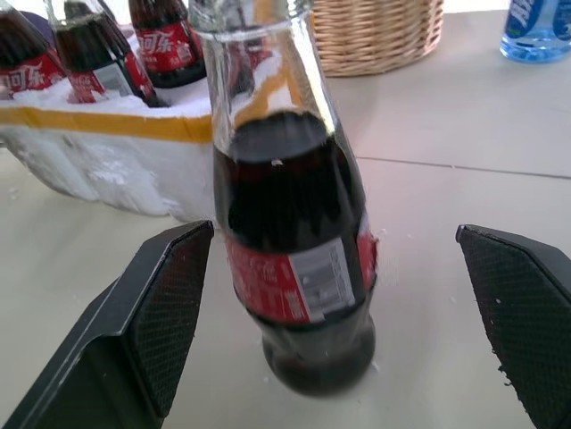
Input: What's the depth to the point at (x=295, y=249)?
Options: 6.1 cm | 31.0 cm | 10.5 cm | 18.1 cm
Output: 10.5 cm
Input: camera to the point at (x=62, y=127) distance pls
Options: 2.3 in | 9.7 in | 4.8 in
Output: 9.7 in
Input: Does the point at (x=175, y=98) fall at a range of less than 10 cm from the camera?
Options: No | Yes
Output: No
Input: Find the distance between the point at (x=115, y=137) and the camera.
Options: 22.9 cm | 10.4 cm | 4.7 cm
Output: 22.9 cm
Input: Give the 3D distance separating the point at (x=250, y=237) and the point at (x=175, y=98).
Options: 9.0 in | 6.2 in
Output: 9.0 in
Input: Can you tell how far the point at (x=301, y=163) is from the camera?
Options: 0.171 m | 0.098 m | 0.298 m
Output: 0.098 m
